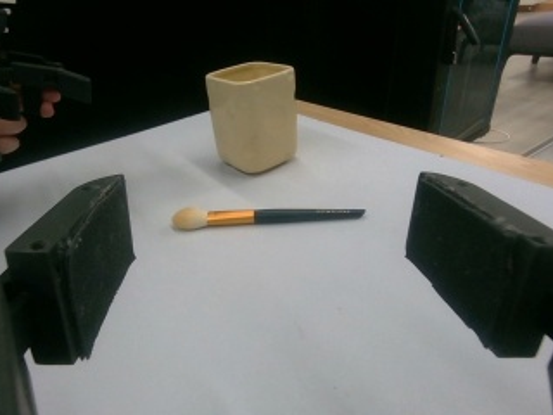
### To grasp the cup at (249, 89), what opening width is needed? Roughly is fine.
approximately 10 centimetres

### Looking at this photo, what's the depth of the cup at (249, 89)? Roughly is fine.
approximately 39 centimetres

